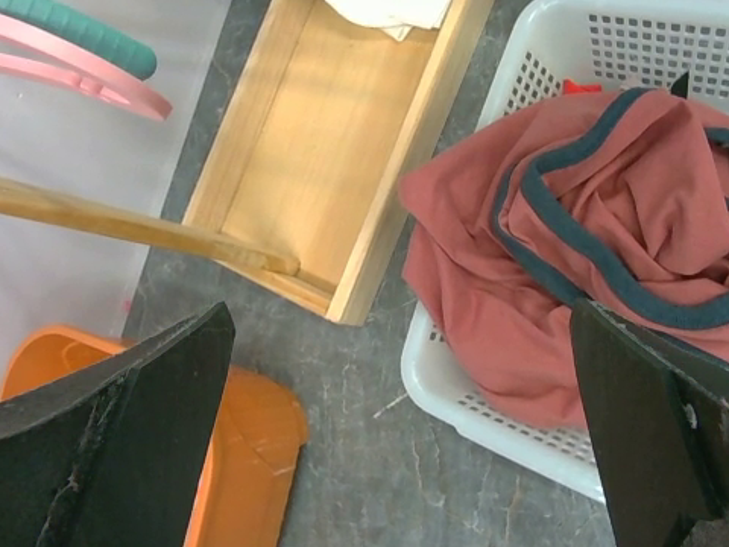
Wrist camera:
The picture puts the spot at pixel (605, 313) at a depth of 12.7 cm.
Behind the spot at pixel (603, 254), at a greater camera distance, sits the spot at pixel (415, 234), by 6.2 cm.
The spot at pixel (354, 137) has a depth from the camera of 63.9 cm.
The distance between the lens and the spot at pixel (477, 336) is 43.7 cm.
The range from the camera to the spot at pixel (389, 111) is 62.2 cm.
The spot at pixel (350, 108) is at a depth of 64.6 cm.
